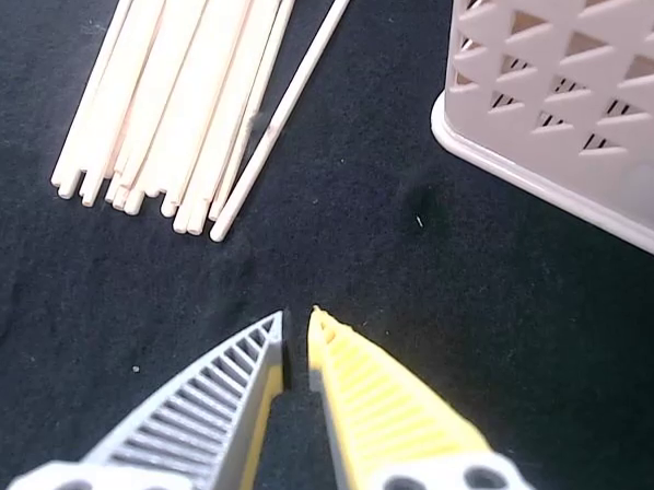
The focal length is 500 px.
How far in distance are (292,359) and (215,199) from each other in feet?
0.23

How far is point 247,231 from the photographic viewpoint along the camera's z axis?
0.19 metres

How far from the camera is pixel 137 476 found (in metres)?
0.07

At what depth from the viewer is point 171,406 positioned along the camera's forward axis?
0.09m

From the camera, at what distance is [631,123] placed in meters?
0.13

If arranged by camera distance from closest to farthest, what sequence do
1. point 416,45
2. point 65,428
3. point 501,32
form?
point 501,32 < point 65,428 < point 416,45

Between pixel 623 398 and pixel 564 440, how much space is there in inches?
0.88

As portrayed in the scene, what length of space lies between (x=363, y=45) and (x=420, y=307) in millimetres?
118

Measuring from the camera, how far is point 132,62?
8.86 inches

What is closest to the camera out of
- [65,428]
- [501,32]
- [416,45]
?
[501,32]

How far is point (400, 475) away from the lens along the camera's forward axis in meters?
0.07

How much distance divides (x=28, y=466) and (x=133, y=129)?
0.437 feet

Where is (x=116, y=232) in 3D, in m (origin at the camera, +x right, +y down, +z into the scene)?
(-0.083, -0.005, 0.195)

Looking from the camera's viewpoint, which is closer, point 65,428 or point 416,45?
point 65,428

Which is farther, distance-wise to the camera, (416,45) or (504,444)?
(416,45)

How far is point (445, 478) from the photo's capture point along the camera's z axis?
0.07 m

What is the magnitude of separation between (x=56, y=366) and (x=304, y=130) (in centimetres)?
12.9

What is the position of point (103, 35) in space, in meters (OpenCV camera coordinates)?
(-0.108, -0.101, 0.236)

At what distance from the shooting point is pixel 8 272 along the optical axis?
0.19m

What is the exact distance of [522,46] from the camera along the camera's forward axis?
13.7 centimetres

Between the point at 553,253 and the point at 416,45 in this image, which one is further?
the point at 416,45

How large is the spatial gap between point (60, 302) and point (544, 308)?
17.3cm

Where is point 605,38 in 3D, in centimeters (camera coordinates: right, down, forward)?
(6.6, -4.9, 11.9)
